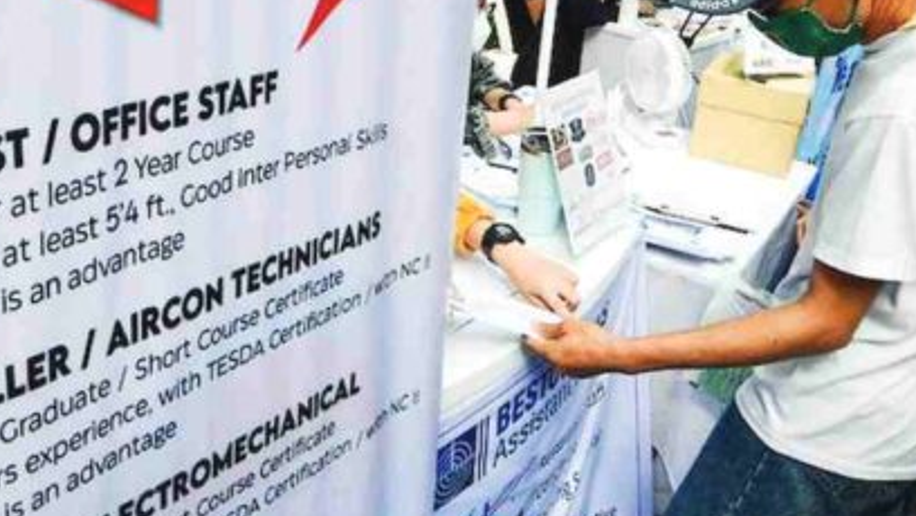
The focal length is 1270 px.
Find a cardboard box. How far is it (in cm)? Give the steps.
Location: (748, 117)
Opposite edges: (697, 106), (802, 129)
Apparent span = sqrt((802 - 697)^2 + (129 - 106)^2) = 107 px
True span: about 22.8 cm
Depth = focal length * true span / apparent span = 1270 * 22.8 / 107 = 270.6 cm
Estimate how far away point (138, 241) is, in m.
1.18
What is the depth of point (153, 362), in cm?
123.5
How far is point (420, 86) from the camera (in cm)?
143.1
